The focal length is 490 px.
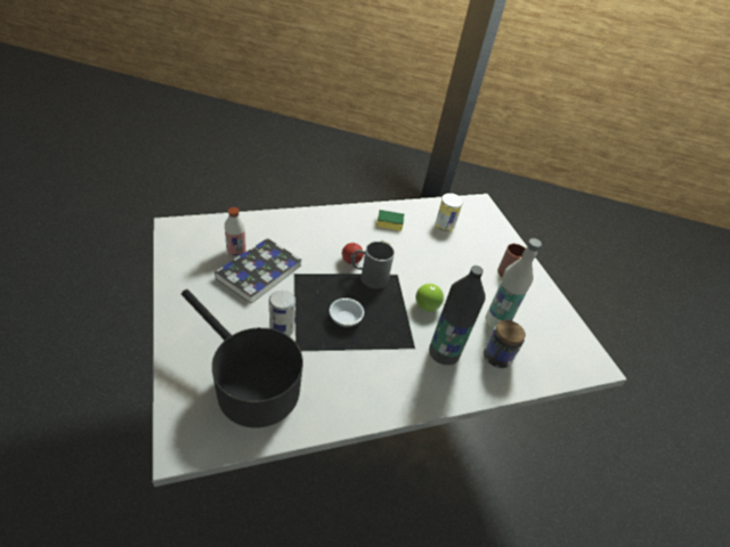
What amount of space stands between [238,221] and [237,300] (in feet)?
0.738

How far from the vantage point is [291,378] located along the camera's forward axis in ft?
3.962

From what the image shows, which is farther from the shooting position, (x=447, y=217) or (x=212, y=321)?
(x=447, y=217)

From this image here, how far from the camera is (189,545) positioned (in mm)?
1594

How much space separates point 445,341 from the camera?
4.074 ft

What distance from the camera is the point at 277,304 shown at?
1.216m

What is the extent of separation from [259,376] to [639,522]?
1576 mm

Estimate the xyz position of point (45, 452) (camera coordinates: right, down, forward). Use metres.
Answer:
(-1.127, 0.633, 1.741)

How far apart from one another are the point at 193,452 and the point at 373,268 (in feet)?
2.180

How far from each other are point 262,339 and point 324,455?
85.9 cm

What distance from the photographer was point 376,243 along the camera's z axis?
1.453 meters

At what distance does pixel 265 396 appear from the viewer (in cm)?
116.5

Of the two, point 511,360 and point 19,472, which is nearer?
point 511,360

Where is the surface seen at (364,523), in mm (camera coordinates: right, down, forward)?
(-2, 866, 1709)

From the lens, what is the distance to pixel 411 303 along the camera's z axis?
4.741 feet

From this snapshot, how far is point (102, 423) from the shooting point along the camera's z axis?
6.048ft
